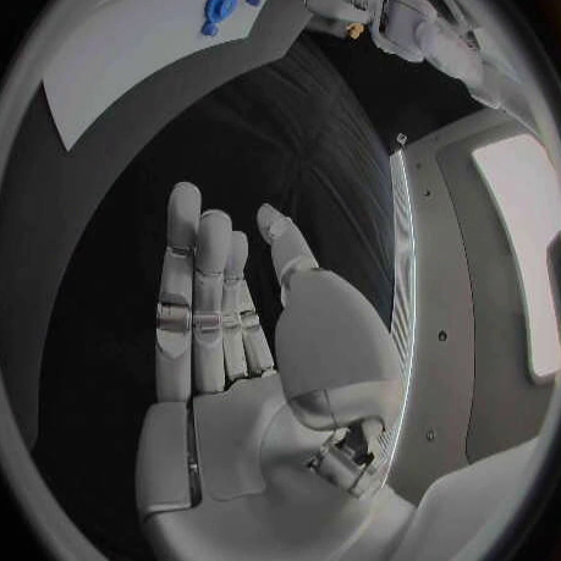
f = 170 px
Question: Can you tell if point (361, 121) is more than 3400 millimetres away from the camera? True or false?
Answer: false

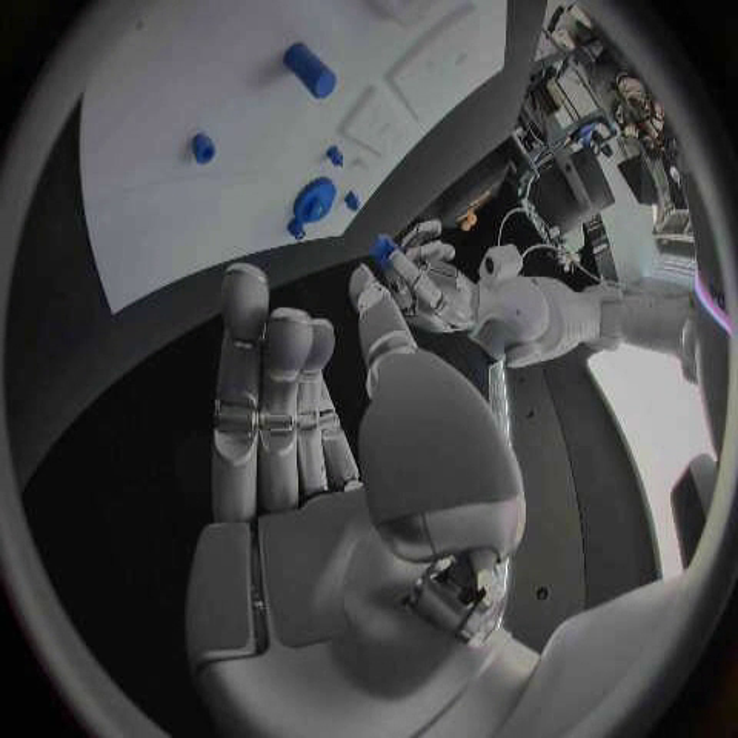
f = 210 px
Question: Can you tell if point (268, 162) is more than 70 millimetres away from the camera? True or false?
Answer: true

